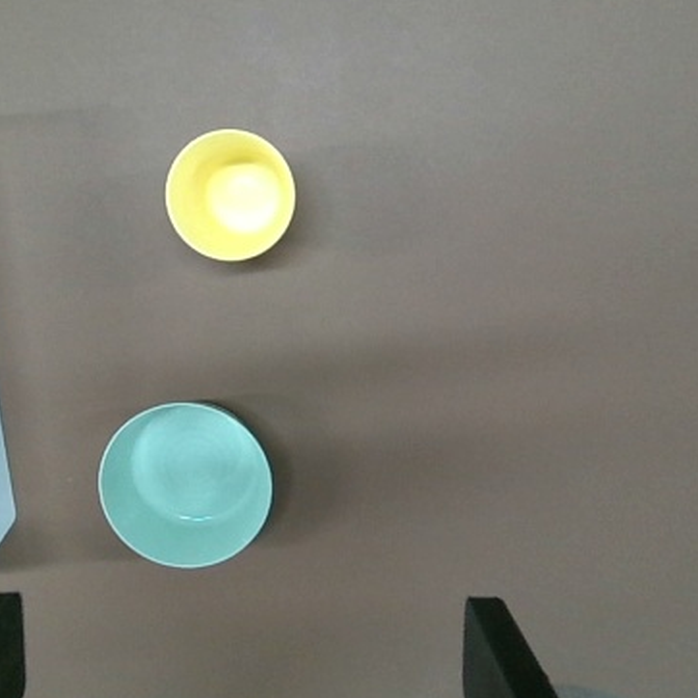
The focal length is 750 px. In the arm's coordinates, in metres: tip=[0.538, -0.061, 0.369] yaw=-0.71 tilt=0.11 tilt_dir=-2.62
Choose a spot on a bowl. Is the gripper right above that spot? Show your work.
Bowl: at (184, 467)
Going straight down, the gripper lands at: (300, 310)
Gap right in the image ≈ -0.089 m
Gap up in the image ≈ -0.117 m
Image right, in the arm's axes = (cos(yaw), sin(yaw)) = (cos(-0.71), sin(-0.71)) = (0.758, -0.652)
Image up, in the arm's axes = (-sin(yaw), cos(yaw)) = (0.652, 0.758)
Move = gap right * image right + gap up * image up = -0.089 * (0.758, -0.652) + (-0.117) * (0.652, 0.758) = (-0.144, -0.031) m
Goal = tip + move = (0.538, -0.061) + (-0.144, -0.031) = (0.394, -0.092) m
Length of the move = sqrt((-0.144)^2 + (-0.031)^2) = 0.147 m
Lined up (within 0.02 m)? 0.147 >= 0.02, so no
